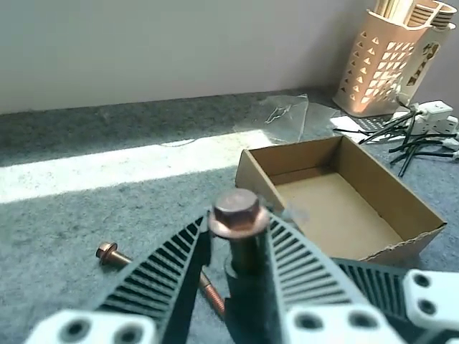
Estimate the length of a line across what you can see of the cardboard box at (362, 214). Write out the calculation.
Physical span ≈ 18.0 cm
Endpoints: (272, 147), (414, 253)
Span in the image = √((414 - 272)² + (253 - 147)²) = 177 px
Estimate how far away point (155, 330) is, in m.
0.077
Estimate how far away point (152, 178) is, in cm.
36.5
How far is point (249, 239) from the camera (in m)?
0.111
